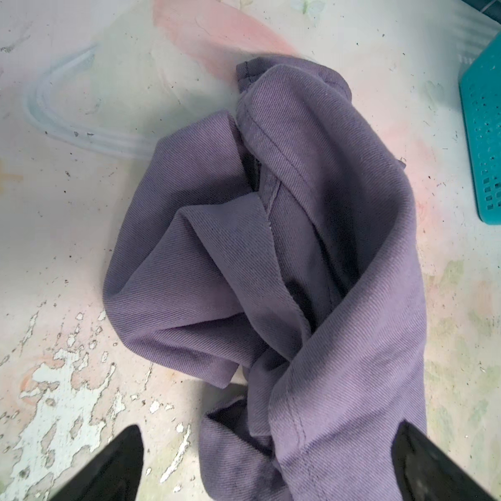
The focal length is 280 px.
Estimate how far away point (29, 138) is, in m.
0.195
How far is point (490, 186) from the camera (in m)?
0.360
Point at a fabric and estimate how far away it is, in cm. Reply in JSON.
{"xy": [264, 274], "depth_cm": 15.7}
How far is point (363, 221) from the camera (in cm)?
16.8
